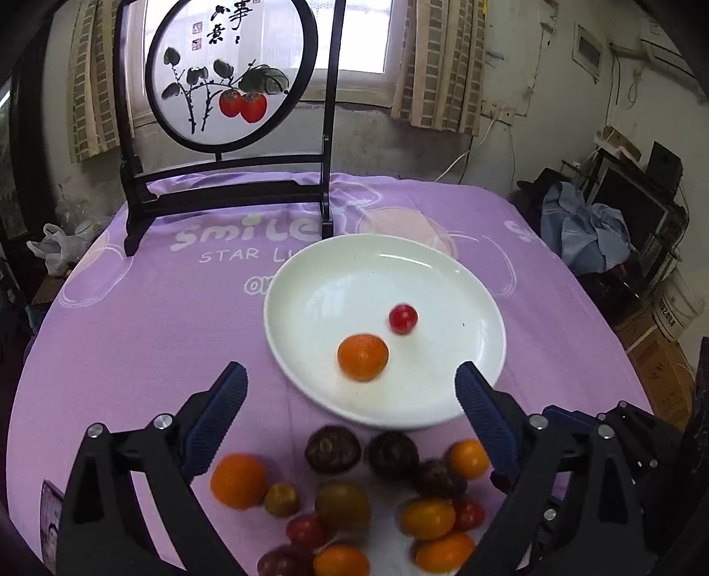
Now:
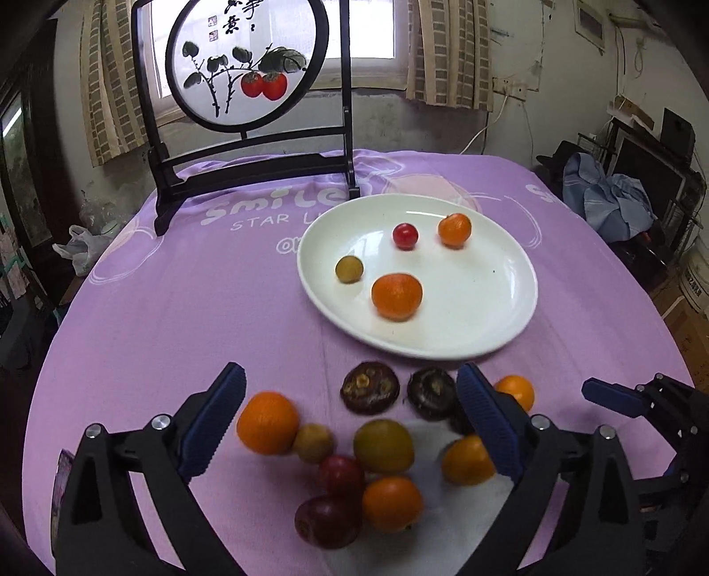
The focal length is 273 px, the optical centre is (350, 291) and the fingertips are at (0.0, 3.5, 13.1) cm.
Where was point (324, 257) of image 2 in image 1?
[291, 306]
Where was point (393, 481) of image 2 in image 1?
[342, 552]
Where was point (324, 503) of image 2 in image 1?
[284, 559]
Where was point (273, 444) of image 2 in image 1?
[244, 501]
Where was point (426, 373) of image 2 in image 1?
[387, 438]
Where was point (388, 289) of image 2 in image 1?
[354, 354]
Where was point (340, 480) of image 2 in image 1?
[304, 536]
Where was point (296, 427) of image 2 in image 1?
[264, 487]
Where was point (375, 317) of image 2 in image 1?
[339, 376]
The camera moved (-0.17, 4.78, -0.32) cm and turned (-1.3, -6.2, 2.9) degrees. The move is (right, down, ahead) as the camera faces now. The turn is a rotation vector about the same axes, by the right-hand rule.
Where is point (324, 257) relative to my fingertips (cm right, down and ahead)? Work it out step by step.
In image 1: (291, 306)
Lens distortion: small
Corrected for the turn = (291, 306) rotated by (1.3, 6.2, -2.9) degrees = (322, 302)
Parallax in y = 302 − 257 = 45 px
Pixels from centre = 302 − 291 = 11 px
Depth = (focal length × move down − pixels from centre × move ahead) / parallax = (273 × 4.78 − 11 × (-0.32)) / 45 = (1304.94 − (-3.52)) / 45 = 1308.46 / 45 = 29.1 cm
Right of the camera = (x − centre x) × depth / focal length = (324 − 350) × 29.1 / 273 = -2.8 cm
Down from the camera = (y − centre y) × depth / focal length = (257 − 291) × 29.1 / 273 = -3.6 cm
Offset = (right, down, depth) − fingertips = (-2.8, -3.6, 29.1) − (0.0, 3.5, 13.1) = (-2.8, -7.1, 16.0) cm
Would closing now pinch that exact spot? no
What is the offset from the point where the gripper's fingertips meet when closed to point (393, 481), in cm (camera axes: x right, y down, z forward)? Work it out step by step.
In image 1: (342, 552)
Lens distortion: too large to triangulate
Depth ≈ 13.1 cm
Right of the camera ≈ 2.5 cm
Down from the camera ≈ 11.2 cm
Offset = (right, down, depth) − fingertips = (2.5, 11.2, 13.1) − (0.0, 3.5, 13.1) = (2.5, 7.7, 0.0) cm
Would closing now pinch that exact spot? no
